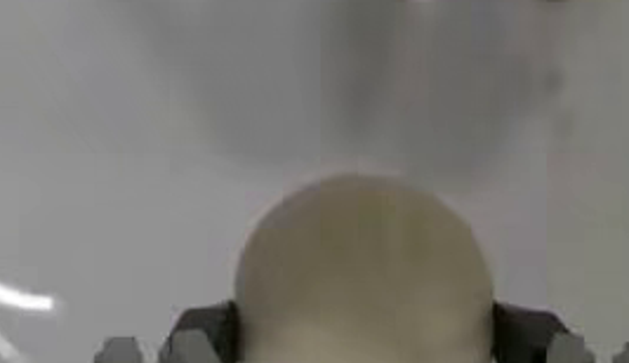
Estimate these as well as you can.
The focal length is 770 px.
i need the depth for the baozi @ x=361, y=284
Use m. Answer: 0.211 m from the camera.
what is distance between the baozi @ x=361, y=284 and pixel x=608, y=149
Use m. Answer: Best guess: 0.172 m.
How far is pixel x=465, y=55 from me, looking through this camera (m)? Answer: Roughly 0.311 m from the viewpoint.
